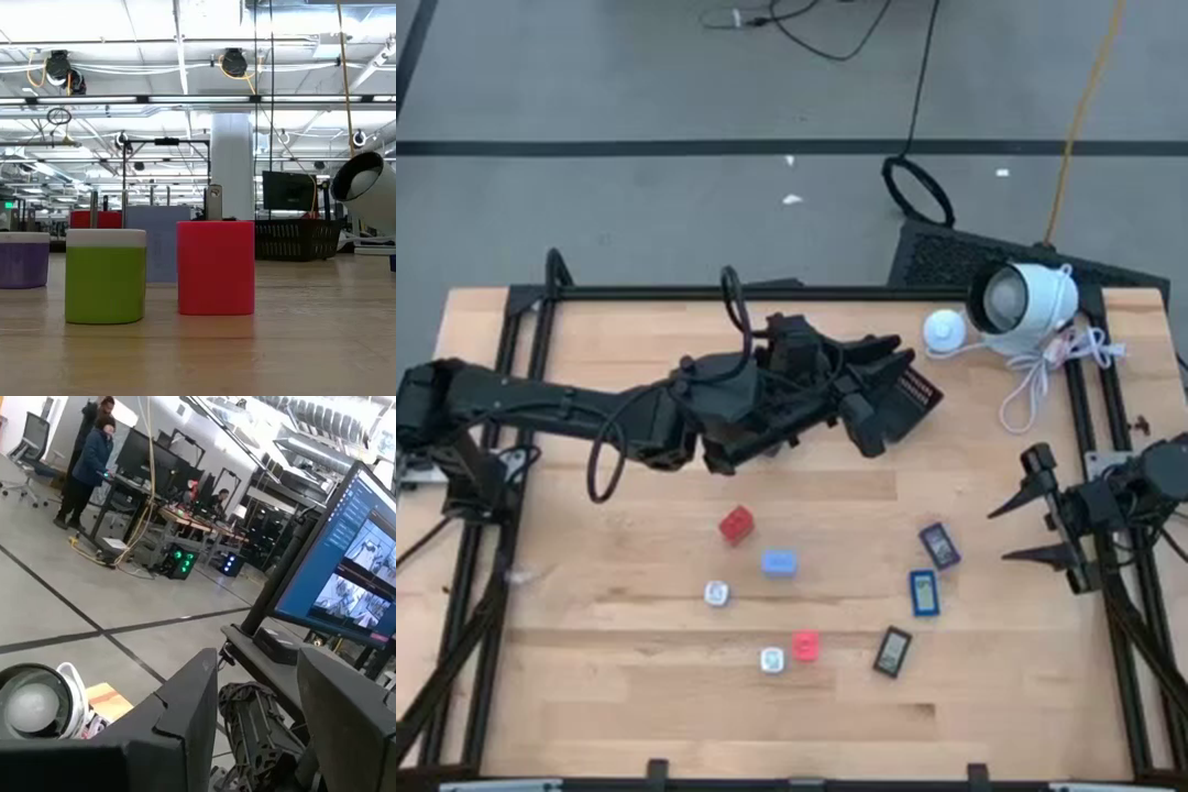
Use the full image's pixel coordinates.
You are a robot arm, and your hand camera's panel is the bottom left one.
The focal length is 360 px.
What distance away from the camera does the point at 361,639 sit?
45.91 inches

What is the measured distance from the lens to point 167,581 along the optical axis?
4.699 m

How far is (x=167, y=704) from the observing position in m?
0.070

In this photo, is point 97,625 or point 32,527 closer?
point 97,625

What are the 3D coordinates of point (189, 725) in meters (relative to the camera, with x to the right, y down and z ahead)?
(-0.001, 0.023, 0.063)

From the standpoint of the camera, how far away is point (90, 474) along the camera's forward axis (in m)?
4.280

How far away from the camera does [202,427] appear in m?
5.206

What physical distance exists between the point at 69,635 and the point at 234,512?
373.2 cm

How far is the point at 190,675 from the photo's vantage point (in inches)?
3.32

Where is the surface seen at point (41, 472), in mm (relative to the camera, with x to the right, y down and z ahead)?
(-2113, -1644, 4964)

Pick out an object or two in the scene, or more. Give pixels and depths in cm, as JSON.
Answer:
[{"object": "monitor", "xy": [359, 561], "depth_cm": 93.0}]

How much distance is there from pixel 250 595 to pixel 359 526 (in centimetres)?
492.4

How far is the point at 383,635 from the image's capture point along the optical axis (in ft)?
4.022

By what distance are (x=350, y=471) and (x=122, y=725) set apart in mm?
842

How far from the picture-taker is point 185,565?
4916 mm

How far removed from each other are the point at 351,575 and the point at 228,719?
551 millimetres

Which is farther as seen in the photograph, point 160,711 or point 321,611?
point 321,611

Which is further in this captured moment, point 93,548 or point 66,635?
point 93,548
